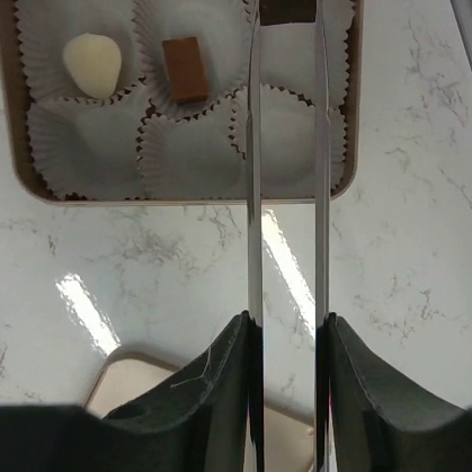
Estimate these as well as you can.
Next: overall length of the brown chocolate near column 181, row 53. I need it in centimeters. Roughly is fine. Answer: Around 4 cm
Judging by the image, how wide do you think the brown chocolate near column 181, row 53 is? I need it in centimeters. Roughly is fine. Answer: Around 2 cm
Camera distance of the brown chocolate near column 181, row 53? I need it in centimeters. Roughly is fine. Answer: Around 26 cm
